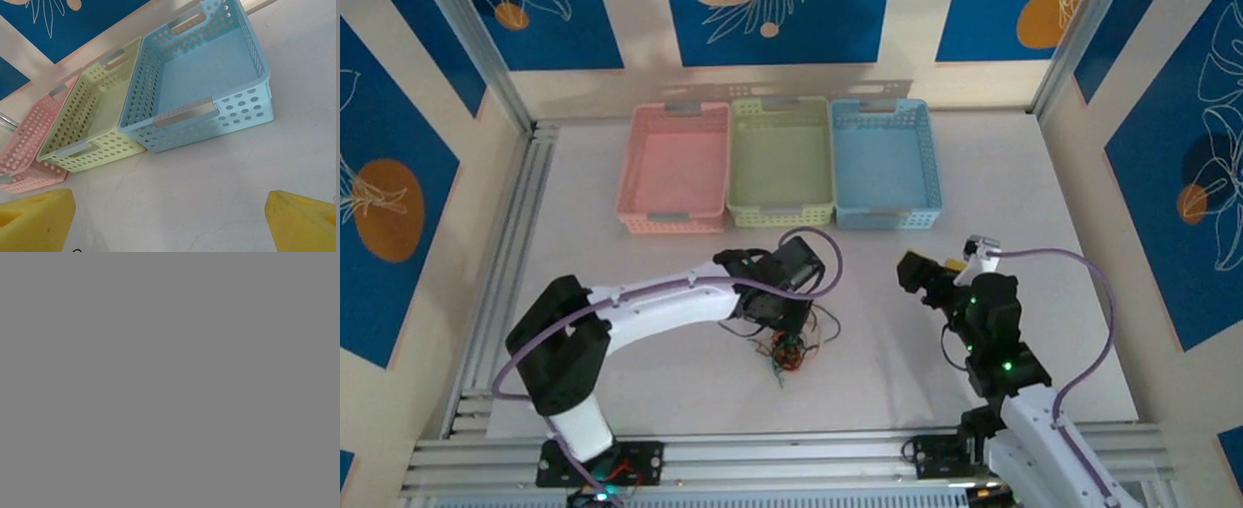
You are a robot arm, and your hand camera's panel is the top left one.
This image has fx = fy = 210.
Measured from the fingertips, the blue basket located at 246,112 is 192 mm away.
